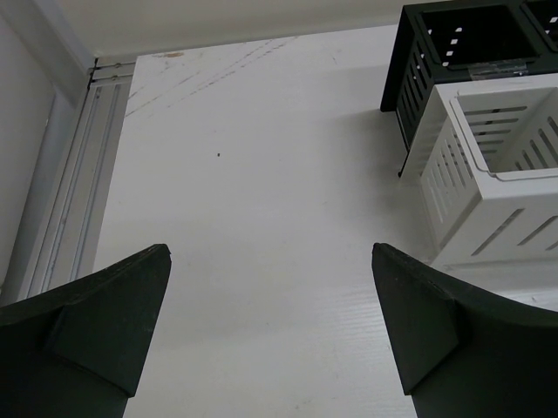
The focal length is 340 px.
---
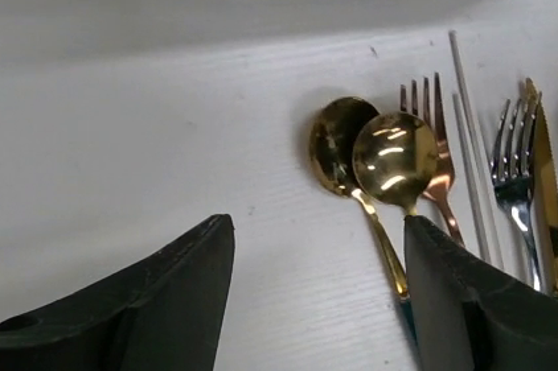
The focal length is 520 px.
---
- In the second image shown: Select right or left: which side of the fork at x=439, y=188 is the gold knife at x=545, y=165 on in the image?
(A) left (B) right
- B
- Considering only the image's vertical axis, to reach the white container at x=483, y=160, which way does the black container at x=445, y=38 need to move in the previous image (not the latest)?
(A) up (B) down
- B
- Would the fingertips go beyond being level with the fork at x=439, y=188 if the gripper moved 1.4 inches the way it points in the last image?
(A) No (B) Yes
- A
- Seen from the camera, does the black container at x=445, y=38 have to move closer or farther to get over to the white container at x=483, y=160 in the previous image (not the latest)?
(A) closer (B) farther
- A
